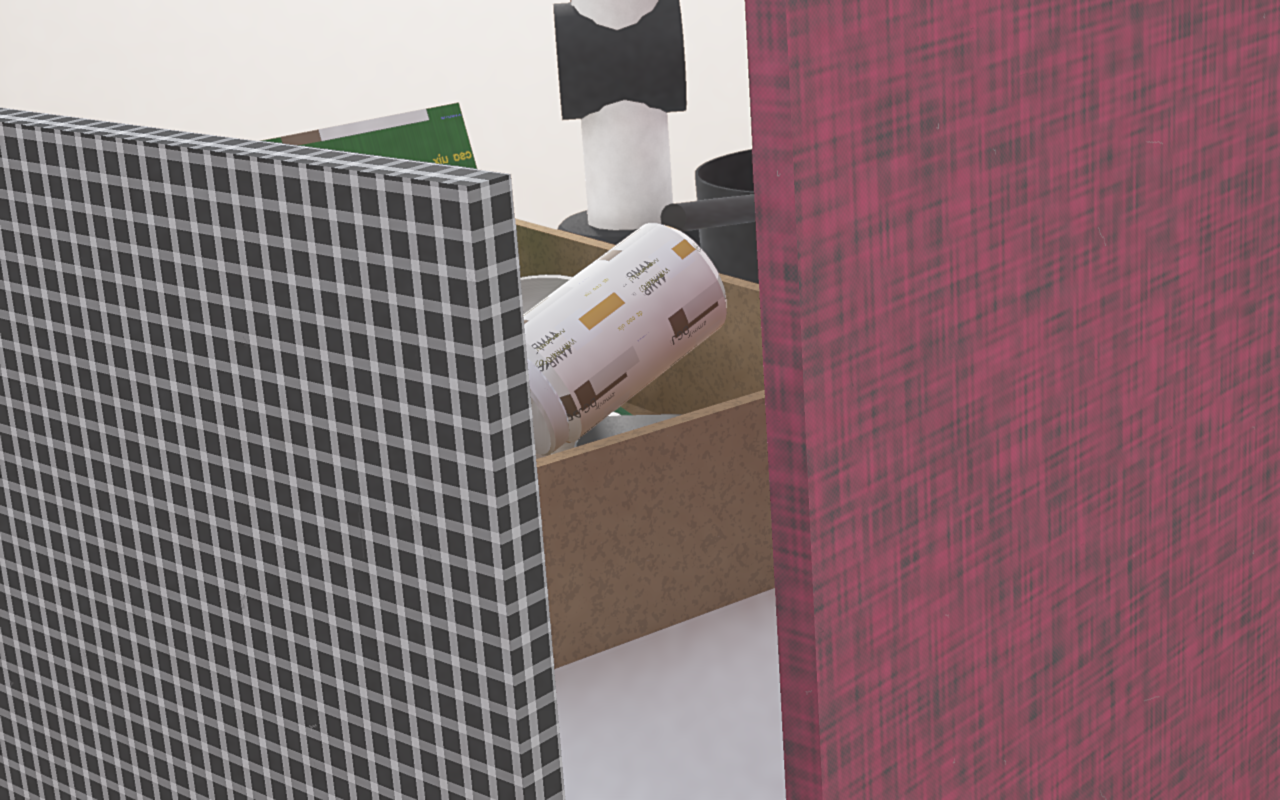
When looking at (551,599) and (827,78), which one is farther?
(551,599)

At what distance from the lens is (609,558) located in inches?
49.28

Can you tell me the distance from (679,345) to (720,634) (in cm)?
18.6

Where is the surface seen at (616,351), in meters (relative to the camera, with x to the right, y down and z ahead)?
(-0.014, -0.029, 1.323)

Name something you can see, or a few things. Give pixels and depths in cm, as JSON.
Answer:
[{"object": "jar", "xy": [617, 330], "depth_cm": 132.5}]

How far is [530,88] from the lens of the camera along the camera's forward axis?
14.121 ft

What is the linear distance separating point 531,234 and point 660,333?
412 millimetres

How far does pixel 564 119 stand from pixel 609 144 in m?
0.050

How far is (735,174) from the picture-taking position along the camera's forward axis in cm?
197.1

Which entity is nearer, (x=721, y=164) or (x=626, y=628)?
(x=626, y=628)

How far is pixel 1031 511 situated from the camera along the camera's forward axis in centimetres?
103.5

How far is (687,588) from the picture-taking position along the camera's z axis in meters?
1.291

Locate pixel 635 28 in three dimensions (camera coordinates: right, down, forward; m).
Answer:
(-0.004, -0.333, 2.002)

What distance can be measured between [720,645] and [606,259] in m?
0.253

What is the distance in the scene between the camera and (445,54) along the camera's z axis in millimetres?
4272

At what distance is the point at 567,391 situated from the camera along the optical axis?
1307mm

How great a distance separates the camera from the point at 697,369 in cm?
159.4

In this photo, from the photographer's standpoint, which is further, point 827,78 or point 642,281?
point 642,281
